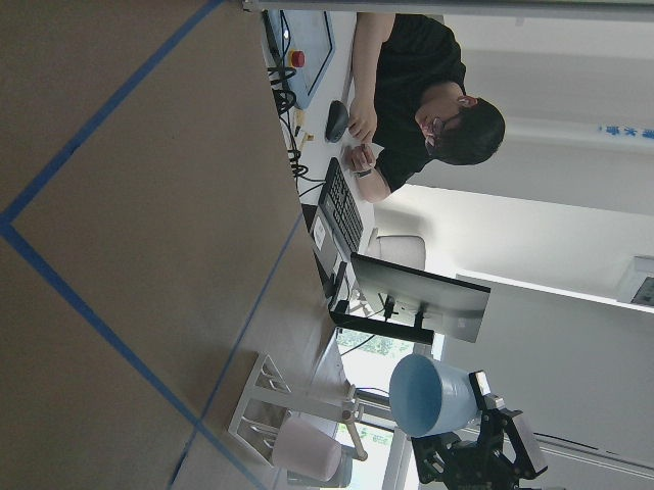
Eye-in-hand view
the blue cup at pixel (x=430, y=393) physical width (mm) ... 101
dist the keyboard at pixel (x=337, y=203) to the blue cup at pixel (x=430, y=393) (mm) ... 815
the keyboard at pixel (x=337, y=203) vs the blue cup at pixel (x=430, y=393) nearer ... blue cup
